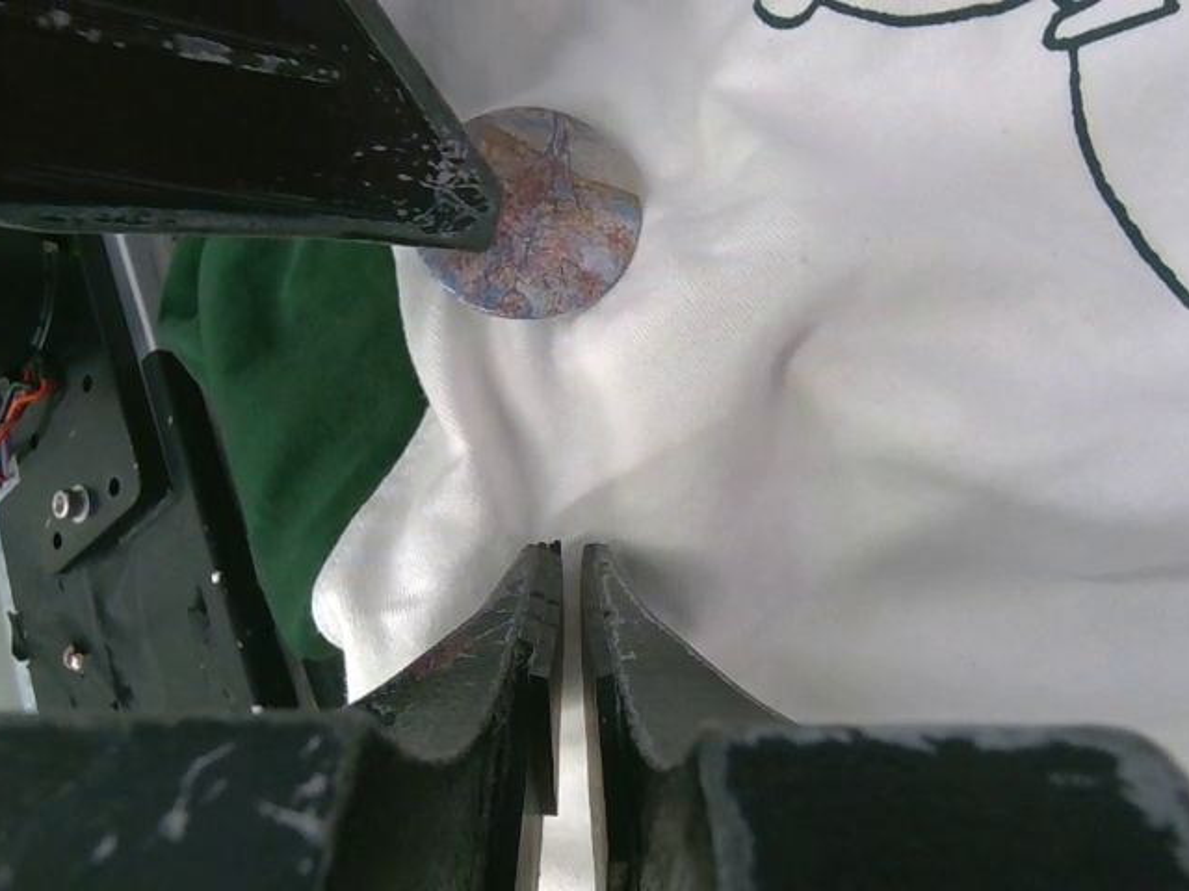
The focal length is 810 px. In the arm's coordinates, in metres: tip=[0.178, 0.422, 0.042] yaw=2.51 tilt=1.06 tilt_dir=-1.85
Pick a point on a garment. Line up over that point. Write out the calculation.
Garment: at (946, 416)
Going straight down, the gripper lands at: (575, 561)
Gap right in the image ≈ 0.064 m
Gap up in the image ≈ 0.024 m
Image right, in the arm's axes = (cos(yaw), sin(yaw)) = (cos(2.51), sin(2.51)) = (-0.807, 0.590)
Image up, in the arm's axes = (-sin(yaw), cos(yaw)) = (-0.590, -0.807)
Move = gap right * image right + gap up * image up = 0.064 * (-0.807, 0.590) + 0.024 * (-0.590, -0.807) = (-0.066, 0.018) m
Goal = tip + move = (0.178, 0.422) + (-0.066, 0.018) = (0.112, 0.440) m
Length of the move = sqrt((-0.066)^2 + 0.018^2) = 0.068 m
Lined up before the move (within 0.02 m)? 0.068 >= 0.02, so no
